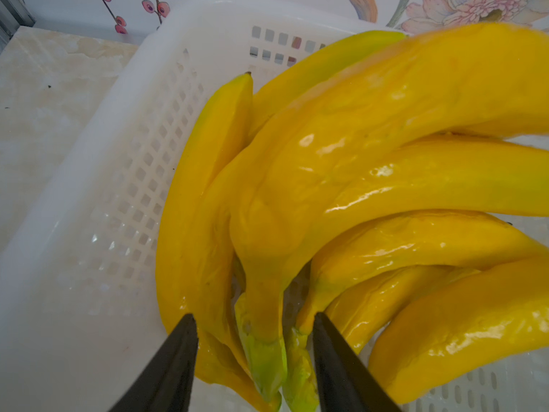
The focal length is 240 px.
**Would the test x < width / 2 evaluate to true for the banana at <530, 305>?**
No

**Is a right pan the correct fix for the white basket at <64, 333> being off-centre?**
No

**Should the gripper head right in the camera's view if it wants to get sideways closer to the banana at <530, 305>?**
Yes

